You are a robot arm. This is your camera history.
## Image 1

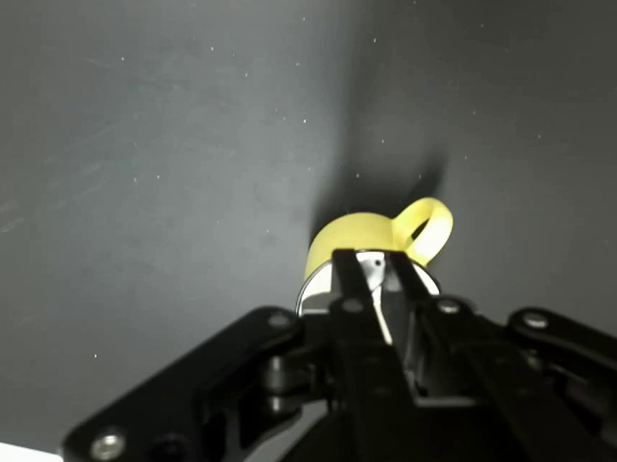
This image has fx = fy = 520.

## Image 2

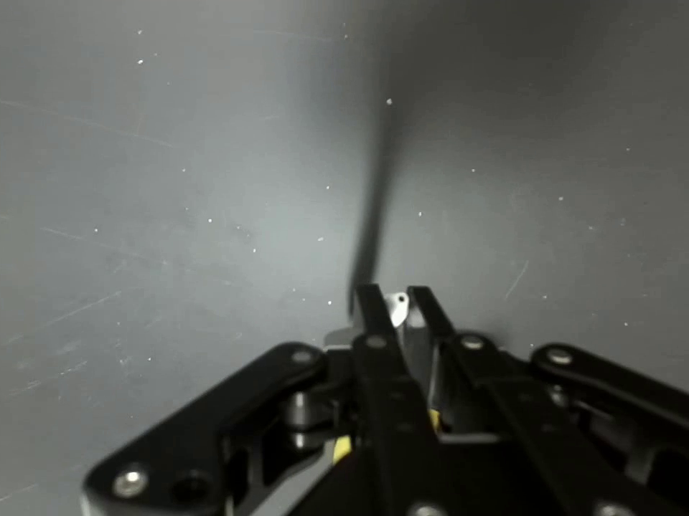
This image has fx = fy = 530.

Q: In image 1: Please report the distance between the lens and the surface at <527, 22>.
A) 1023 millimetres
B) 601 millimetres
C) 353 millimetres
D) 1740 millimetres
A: C)
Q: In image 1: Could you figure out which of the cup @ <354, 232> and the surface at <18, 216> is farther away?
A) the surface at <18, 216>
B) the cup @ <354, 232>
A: A)
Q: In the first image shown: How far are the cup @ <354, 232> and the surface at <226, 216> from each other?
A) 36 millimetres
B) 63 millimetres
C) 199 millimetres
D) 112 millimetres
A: D)
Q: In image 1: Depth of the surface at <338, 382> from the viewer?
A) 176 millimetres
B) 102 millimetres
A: B)
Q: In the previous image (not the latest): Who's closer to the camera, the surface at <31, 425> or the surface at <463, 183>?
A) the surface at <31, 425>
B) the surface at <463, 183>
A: B)
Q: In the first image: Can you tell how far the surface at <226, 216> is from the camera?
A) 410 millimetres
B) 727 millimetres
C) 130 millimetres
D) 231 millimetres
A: A)
